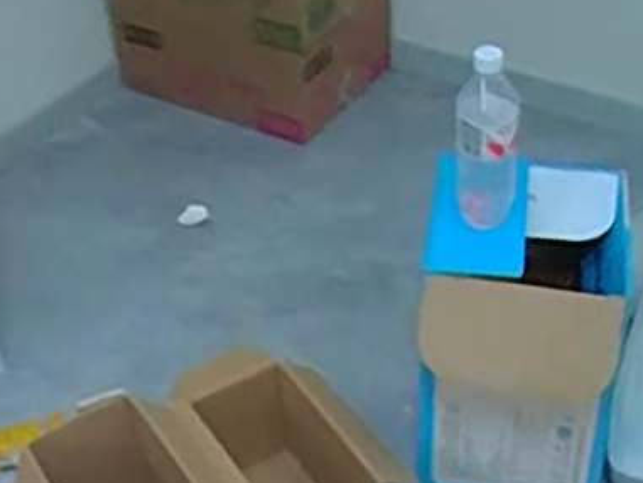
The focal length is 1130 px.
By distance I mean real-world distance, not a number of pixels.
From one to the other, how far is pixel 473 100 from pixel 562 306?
0.231 meters

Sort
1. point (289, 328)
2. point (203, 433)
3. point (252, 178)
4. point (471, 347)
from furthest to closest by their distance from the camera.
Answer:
point (252, 178) → point (289, 328) → point (203, 433) → point (471, 347)

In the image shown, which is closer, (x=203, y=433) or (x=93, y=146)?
(x=203, y=433)

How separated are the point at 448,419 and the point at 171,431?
1.077 feet

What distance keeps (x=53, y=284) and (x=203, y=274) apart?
0.248 m

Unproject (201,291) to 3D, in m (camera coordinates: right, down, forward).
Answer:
(-0.186, 0.077, 1.768)

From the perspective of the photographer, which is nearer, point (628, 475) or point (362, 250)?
point (628, 475)

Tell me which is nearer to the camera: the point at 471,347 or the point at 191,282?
the point at 471,347

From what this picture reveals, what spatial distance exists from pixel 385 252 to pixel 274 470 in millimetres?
427

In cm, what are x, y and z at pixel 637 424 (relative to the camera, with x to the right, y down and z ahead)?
(37.3, 21.6, 133.1)

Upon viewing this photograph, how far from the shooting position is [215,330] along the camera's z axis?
5.621 ft

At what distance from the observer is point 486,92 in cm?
112.4

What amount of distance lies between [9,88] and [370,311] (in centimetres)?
79.0

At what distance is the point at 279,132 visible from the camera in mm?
1922

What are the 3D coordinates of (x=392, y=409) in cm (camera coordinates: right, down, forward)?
(9.6, 22.8, 153.8)

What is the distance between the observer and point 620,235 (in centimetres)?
125.1

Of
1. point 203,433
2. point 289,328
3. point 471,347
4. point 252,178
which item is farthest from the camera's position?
point 252,178

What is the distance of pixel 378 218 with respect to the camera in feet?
5.806

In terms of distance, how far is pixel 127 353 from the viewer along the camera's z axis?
1.735 m

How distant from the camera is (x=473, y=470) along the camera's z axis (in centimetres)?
139.4

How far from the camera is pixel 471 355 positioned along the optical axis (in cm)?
120.5

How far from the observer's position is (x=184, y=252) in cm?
181.5

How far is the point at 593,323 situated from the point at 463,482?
14.27 inches
